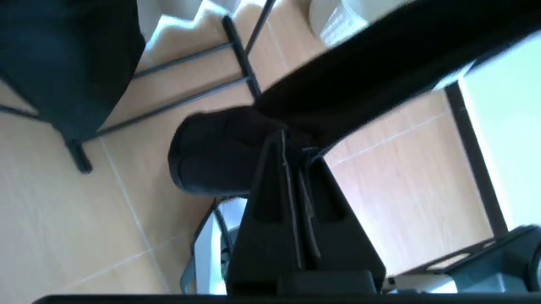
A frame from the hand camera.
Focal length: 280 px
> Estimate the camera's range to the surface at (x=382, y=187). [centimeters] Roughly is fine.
I'd say 141 cm.
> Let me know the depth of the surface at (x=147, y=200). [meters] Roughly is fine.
1.14 m or so.
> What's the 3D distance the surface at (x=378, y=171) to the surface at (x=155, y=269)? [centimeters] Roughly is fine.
That's roughly 113 cm.
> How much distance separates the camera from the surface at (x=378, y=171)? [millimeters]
I'd estimate 1405 mm.
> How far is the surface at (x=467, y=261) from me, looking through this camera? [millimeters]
Roughly 425 mm.
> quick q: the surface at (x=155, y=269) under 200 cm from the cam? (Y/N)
Y
